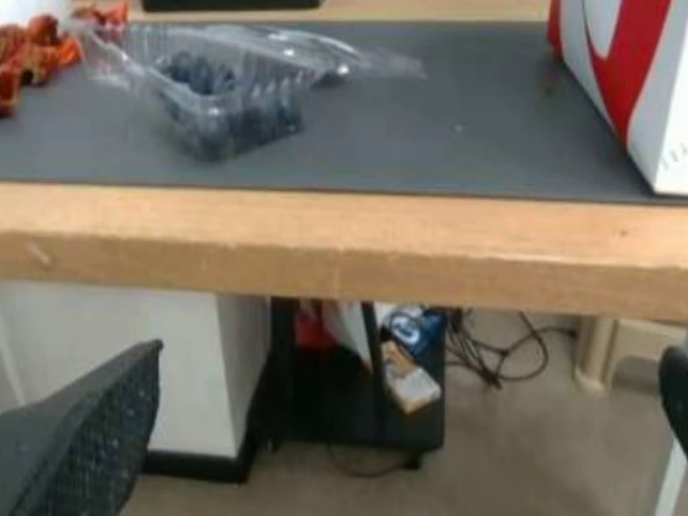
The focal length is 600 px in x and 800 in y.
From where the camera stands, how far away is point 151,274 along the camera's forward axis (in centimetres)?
30.4

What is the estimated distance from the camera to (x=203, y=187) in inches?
13.48

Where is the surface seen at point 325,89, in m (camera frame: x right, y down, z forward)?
(-0.014, -0.098, 0.483)

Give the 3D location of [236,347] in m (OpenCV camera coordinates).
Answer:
(-0.223, 0.142, 1.249)

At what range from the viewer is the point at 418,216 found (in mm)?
302

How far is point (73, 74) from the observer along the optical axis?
543 millimetres

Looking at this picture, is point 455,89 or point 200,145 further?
point 455,89

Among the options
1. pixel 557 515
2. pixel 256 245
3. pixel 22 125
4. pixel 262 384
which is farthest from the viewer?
pixel 262 384

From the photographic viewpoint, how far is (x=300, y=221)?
30.4cm

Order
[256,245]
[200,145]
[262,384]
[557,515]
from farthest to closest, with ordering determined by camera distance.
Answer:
[262,384]
[557,515]
[200,145]
[256,245]

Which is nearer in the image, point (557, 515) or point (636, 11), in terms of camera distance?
point (636, 11)

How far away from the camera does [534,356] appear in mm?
1562

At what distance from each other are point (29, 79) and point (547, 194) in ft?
1.42

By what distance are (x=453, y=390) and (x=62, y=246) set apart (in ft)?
4.11

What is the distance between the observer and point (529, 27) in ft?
2.09

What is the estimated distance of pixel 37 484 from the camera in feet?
0.26

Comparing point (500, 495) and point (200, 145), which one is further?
point (500, 495)

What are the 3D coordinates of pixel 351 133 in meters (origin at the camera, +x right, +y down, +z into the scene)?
(0.005, -0.060, 0.399)

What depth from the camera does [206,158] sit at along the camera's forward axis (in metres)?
0.37

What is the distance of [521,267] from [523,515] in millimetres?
1022

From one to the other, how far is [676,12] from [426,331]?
3.970 feet

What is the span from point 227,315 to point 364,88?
782mm

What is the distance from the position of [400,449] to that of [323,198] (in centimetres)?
98.8
